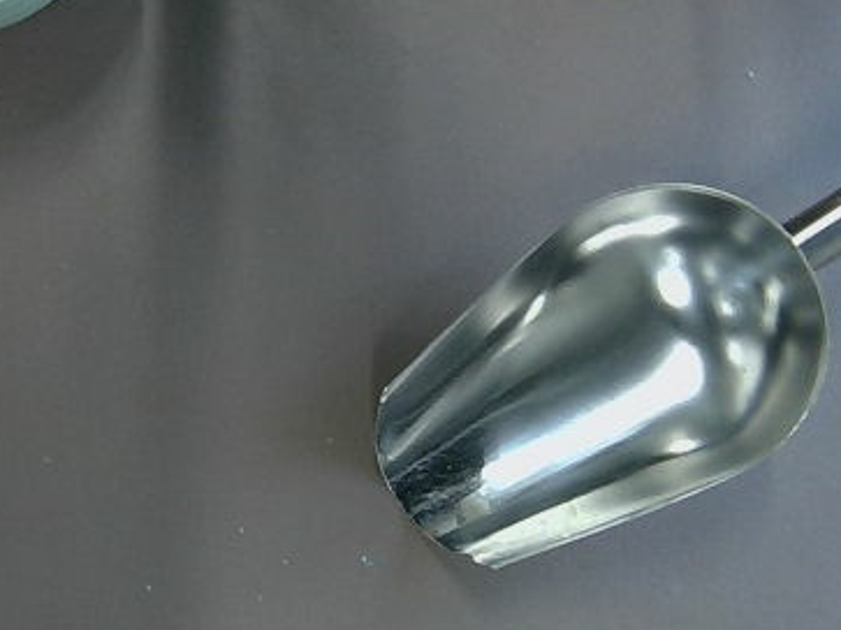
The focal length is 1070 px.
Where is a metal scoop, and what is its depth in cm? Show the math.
Location: (642, 357)
Endpoints: (663, 185), (773, 448)
Apparent size = sqrt((773 - 663)^2 + (448 - 185)^2) = 285 px
True size: about 9.0 cm
Distance = focal length * true size / apparent size = 1070 * 9.0 / 285 = 33.8 cm
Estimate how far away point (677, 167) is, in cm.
38.8
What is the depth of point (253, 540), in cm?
37.1
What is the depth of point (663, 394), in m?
0.35
